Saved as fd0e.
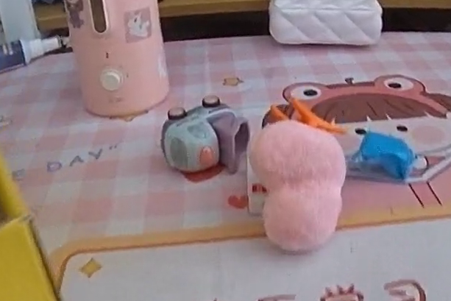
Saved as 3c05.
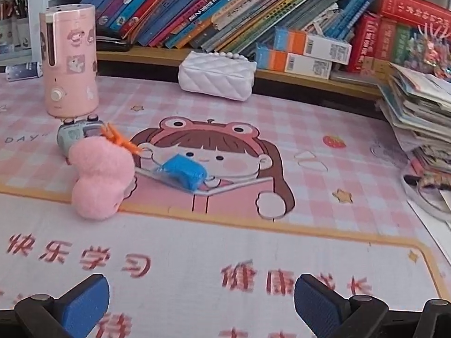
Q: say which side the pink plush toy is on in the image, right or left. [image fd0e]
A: right
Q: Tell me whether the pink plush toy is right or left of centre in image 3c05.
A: left
